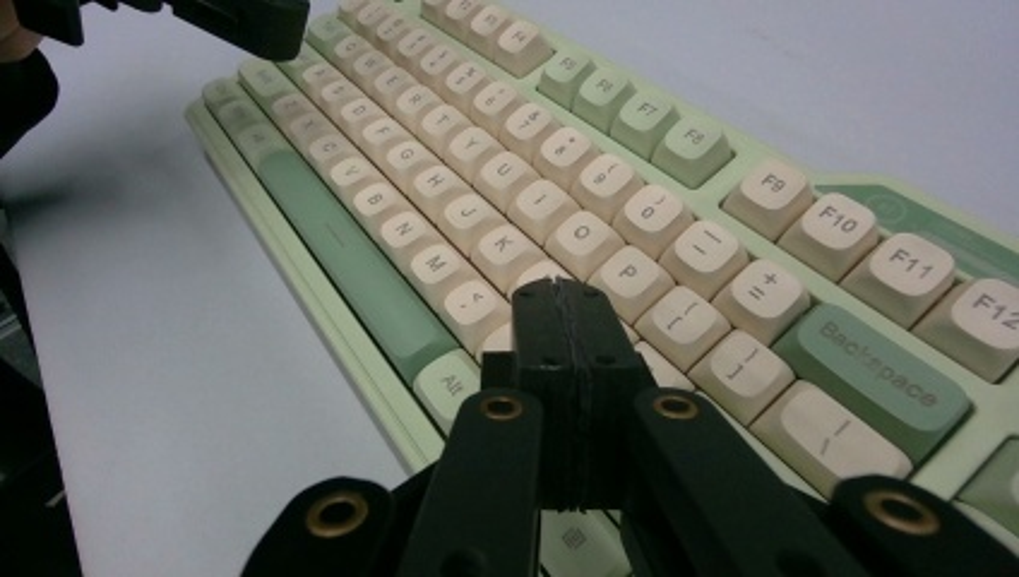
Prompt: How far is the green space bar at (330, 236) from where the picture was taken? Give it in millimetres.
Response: About 173 millimetres

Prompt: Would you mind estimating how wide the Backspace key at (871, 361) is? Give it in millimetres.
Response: About 18 millimetres

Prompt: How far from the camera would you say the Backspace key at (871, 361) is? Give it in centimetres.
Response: About 11.6 centimetres

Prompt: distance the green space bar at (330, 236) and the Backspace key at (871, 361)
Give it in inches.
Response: About 6.1 inches

